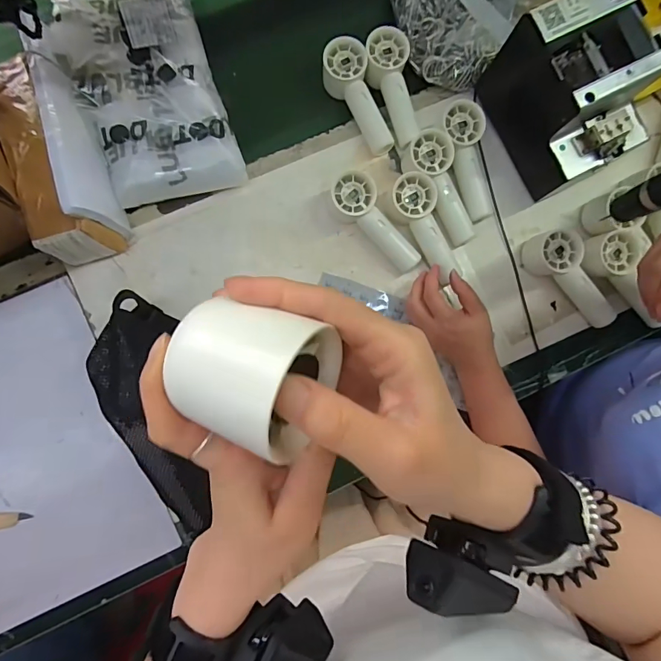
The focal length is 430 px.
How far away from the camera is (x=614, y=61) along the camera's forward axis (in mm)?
501

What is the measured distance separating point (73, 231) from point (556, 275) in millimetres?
601

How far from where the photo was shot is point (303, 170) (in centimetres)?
57.8

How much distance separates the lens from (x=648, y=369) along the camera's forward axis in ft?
1.699

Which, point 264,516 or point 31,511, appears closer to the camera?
point 264,516

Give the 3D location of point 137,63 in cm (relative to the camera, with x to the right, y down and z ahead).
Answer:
(-24.0, -33.1, 53.0)

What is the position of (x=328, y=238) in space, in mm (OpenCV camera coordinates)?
(-2, -124, 577)

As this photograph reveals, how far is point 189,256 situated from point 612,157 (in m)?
0.549

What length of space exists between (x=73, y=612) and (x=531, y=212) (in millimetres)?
797

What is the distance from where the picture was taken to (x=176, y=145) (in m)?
0.526

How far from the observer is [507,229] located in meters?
0.586

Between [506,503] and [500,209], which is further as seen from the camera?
[500,209]

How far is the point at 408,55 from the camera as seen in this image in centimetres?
57.1

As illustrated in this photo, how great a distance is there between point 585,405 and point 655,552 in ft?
1.138

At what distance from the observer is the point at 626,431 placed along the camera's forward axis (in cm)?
43.3

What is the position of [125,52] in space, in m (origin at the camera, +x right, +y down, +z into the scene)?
(-0.253, -0.344, 0.528)

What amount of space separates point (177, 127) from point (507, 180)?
1.466ft

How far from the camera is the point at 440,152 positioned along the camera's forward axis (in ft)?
1.798

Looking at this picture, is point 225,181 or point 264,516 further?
point 225,181

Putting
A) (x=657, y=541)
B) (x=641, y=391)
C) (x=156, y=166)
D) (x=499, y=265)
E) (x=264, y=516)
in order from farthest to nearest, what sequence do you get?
1. (x=499, y=265)
2. (x=156, y=166)
3. (x=641, y=391)
4. (x=657, y=541)
5. (x=264, y=516)

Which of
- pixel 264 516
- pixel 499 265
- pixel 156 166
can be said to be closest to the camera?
pixel 264 516

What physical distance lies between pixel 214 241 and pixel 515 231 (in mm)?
410

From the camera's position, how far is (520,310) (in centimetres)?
58.5
